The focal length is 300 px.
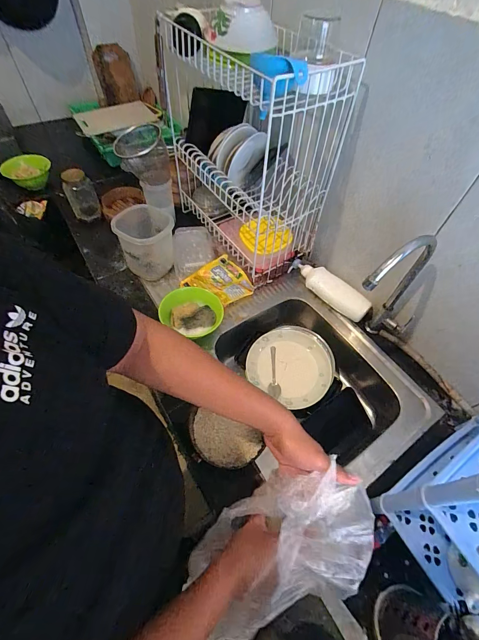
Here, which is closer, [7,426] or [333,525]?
[333,525]

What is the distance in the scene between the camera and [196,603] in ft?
1.23

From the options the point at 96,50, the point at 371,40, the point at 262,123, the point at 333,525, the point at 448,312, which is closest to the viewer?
the point at 333,525

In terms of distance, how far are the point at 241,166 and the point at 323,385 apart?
0.63 m

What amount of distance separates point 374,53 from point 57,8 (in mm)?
1318

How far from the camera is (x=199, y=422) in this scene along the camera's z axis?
61.6 centimetres

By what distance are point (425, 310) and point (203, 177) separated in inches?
25.28

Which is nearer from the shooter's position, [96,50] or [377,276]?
[377,276]

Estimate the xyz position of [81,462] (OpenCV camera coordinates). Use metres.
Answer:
(-0.277, 0.251, 0.540)

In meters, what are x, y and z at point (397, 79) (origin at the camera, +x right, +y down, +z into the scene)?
(0.284, -0.432, 0.512)

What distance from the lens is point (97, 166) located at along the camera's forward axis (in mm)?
1506

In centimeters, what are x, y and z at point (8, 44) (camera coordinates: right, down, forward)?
(-88.6, -105.8, 113.9)

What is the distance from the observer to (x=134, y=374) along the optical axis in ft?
1.35

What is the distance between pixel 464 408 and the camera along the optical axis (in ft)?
2.22

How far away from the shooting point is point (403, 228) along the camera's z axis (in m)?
0.62

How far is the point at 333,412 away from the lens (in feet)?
2.51

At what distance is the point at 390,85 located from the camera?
1.728ft

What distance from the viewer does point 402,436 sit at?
645mm

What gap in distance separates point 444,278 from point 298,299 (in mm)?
359

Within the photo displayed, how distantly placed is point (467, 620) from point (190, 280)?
78.8 cm

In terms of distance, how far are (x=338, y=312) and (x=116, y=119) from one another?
127.2 cm

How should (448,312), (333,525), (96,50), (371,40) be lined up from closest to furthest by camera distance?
(333,525) < (371,40) < (448,312) < (96,50)
